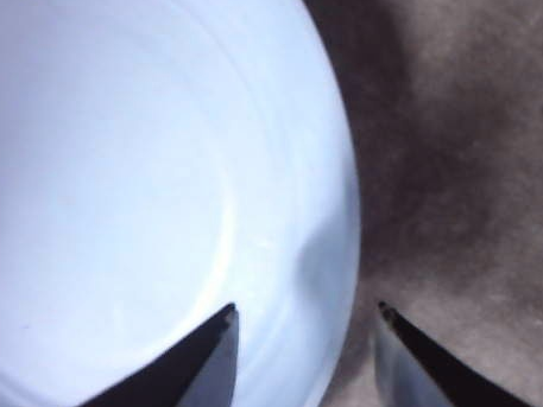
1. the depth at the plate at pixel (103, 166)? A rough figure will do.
17 cm
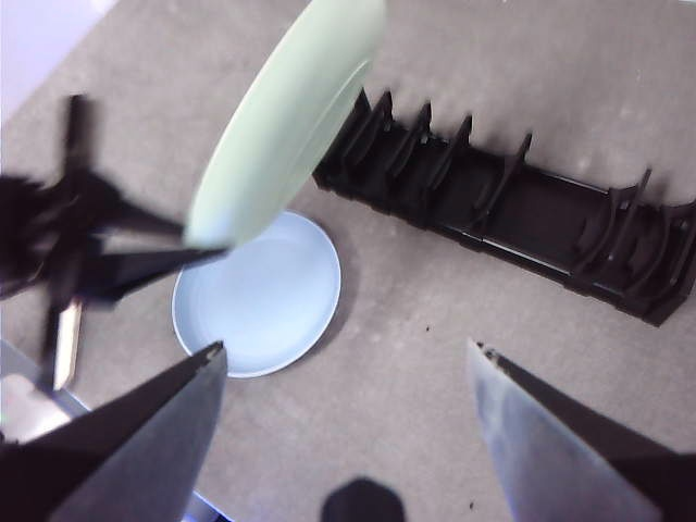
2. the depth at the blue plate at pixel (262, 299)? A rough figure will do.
57 cm
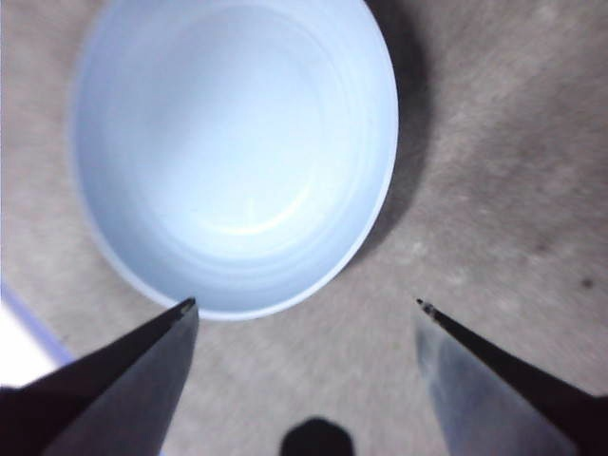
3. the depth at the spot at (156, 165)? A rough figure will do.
27 cm
